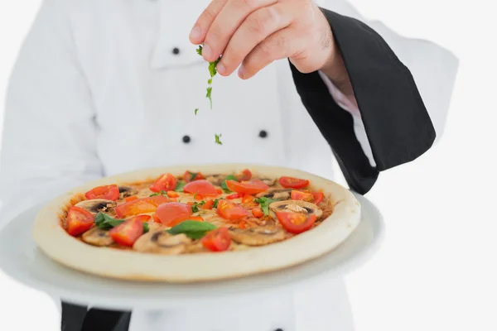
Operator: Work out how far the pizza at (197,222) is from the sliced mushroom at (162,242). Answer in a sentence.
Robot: I'd say 36 mm.
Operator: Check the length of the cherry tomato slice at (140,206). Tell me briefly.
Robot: Around 53 mm long.
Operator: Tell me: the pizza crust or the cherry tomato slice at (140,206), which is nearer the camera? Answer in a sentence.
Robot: The pizza crust is nearer.
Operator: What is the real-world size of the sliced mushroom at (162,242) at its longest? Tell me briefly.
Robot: 50 mm end to end.
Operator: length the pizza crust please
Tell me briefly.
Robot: About 277 mm, I think.
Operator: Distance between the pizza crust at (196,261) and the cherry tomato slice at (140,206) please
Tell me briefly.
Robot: About 150 mm apart.
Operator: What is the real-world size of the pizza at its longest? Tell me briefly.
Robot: Best guess, 306 mm.
